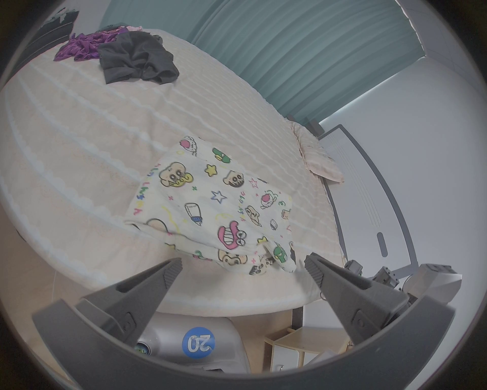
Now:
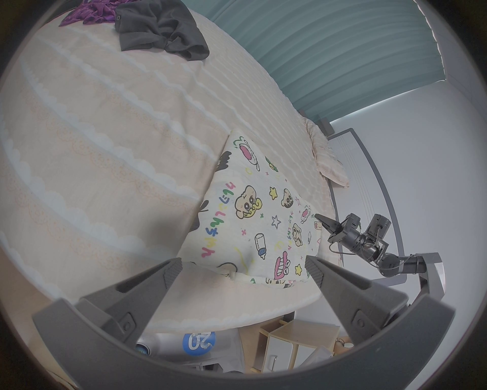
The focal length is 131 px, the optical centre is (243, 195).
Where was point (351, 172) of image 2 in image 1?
[344, 167]
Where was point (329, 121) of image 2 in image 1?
[318, 121]
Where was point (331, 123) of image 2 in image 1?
[320, 123]
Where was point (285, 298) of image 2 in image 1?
[257, 290]
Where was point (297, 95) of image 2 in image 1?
[282, 100]
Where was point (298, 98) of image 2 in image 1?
[284, 104]
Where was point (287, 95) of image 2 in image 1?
[273, 103]
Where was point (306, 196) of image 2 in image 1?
[288, 191]
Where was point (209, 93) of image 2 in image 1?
[176, 108]
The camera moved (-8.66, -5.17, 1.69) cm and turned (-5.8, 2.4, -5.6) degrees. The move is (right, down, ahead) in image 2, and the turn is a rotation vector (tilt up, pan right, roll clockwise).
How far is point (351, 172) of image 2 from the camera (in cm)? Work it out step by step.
In image 1: (344, 167)
Lens distortion: too large to triangulate
Depth ≈ 93.9 cm
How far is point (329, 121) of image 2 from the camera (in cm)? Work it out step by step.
In image 1: (318, 121)
Lens distortion: too large to triangulate
Depth ≈ 137.4 cm
